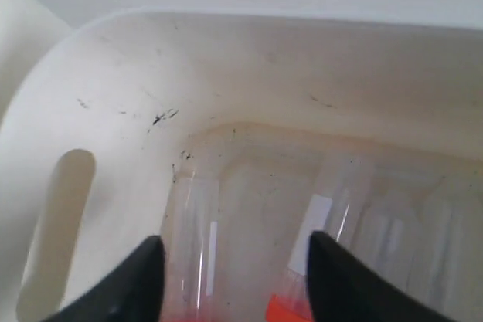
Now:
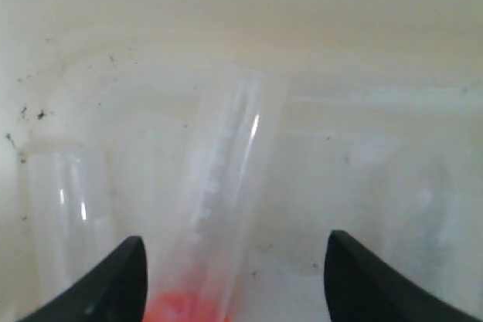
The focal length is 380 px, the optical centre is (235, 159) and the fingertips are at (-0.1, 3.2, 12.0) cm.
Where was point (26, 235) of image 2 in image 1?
[166, 227]
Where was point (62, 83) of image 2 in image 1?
[204, 141]
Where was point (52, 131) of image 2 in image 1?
[191, 167]
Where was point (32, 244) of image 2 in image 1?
[168, 233]
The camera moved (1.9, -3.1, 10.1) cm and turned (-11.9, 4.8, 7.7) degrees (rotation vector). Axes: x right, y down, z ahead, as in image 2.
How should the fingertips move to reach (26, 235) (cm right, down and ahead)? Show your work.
Same point in image 1: (166, 227)
Lens distortion: small
With the camera's turn undone = (166, 227) rotated by (11.9, -4.8, -7.7) degrees = (139, 159)
Shift in x = 139 - 26 = 113 px
Pixels from centre = 139 - 235 = -96 px
Depth = (focal length · move right - pixels from centre · move ahead) / shift = (380 · 1.9 - (-96) · 10.1) / 113 = (722 - (-969.6)) / 113 = 1691.6 / 113 = 15.0 cm
Right of the camera ≈ -8.1 cm
Down from the camera ≈ 3.0 cm
Offset = (right, down, depth) - fingertips = (-8.1, 3.0, 15.0) - (-0.1, 3.2, 12.0) = (-8.0, -0.2, 3.0) cm
Between the fingers? no
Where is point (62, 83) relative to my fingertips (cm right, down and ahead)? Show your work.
Same point in image 1: (204, 141)
Lens distortion: small
With the camera's turn undone = (204, 141) rotated by (11.9, -4.8, -7.7) degrees = (162, 66)
Shift in x = 162 - 62 = 100 px
Pixels from centre = 162 - 235 = -73 px
Depth = (focal length · move right - pixels from centre · move ahead) / shift = (380 · 1.9 - (-73) · 10.1) / 100 = (722 - (-737.3)) / 100 = 1459.3 / 100 = 14.6 cm
Right of the camera = (x - centre x) · depth / focal length = (62 - 235) · 14.6 / 380 = -6.6 cm
Down from the camera = (y - centre y) · depth / focal length = (83 - 159) · 14.6 / 380 = -2.9 cm
Offset = (right, down, depth) - fingertips = (-6.6, -2.9, 14.6) - (-0.1, 3.2, 12.0) = (-6.5, -6.1, 2.6) cm
Between the fingers? no
